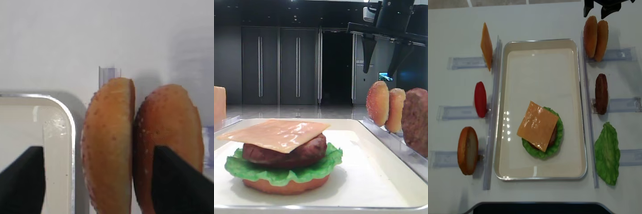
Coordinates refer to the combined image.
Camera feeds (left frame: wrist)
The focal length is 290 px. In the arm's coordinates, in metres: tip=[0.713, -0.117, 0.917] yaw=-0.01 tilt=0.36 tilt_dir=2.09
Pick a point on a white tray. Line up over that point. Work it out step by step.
White tray: pixel (59, 133)
Spot straight below the gripper: (104, 154)
Offset right in the image: about -0.058 m
Offset up in the image: about -0.009 m, ignoring height (the point only appears above the landing spot because of the viewpoint)
Image right, in the arm's axes = (cos(yaw), sin(yaw)) = (cos(-0.01), sin(-0.01)) = (1.000, -0.010)
Image up, in the arm's axes = (-sin(yaw), cos(yaw)) = (0.010, 1.000)
Move = offset right * image right + offset up * image up = -0.058 * (1.000, -0.010) + (-0.009) * (0.010, 1.000) = (-0.058, -0.008) m
Target = tip + move = (0.713, -0.117) + (-0.058, -0.008) = (0.655, -0.125) m
Distance to move = sqrt((-0.058)^2 + (-0.008)^2) = 0.059 m
Lined up to begin with (within 0.02 m)? 0.059 >= 0.02, so no
